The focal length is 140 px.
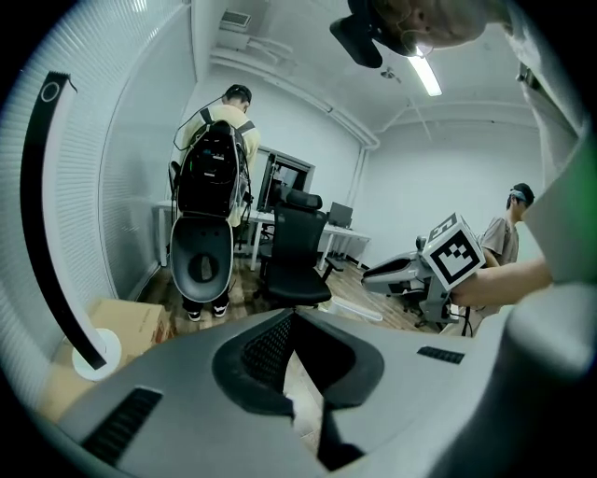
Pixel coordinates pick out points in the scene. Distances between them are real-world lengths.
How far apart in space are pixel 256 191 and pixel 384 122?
3422 mm

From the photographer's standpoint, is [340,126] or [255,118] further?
[340,126]

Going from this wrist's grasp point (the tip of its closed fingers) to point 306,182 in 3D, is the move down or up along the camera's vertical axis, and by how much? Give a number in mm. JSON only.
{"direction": "up", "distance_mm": 1249}

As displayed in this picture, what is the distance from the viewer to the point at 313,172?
8.554 feet

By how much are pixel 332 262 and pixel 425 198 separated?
2464 mm

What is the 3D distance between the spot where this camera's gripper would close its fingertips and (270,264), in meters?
1.21

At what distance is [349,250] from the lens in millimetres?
3564

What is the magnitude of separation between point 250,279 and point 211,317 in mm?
744

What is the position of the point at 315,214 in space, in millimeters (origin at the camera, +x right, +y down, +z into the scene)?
(187, -275, 1438)

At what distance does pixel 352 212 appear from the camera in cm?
319.1

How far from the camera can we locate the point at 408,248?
2319 mm

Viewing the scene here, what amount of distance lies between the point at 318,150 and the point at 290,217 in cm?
201.7

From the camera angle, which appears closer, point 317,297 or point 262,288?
point 317,297

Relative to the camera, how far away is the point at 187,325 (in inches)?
32.84

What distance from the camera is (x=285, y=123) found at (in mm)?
2032

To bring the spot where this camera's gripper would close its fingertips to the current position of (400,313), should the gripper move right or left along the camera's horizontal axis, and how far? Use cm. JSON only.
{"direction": "right", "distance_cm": 148.6}

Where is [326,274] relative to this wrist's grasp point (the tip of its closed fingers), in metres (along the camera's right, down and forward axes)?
(0.259, 0.252, 1.145)

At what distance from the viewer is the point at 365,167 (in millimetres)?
3140

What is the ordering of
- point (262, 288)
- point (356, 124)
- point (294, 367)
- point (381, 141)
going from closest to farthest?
1. point (294, 367)
2. point (262, 288)
3. point (356, 124)
4. point (381, 141)

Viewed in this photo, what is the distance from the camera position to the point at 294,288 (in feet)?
3.33

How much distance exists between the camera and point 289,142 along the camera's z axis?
219.2cm

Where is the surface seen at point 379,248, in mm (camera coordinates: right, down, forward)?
(1802, 180, 2864)

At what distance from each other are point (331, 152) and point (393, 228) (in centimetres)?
204.5

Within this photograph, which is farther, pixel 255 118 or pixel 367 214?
pixel 367 214

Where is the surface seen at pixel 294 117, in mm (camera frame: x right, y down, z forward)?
(-61, -2208, 2039)

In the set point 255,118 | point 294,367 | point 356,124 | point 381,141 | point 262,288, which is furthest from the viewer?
point 381,141

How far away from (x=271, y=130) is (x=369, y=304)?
312.4 centimetres
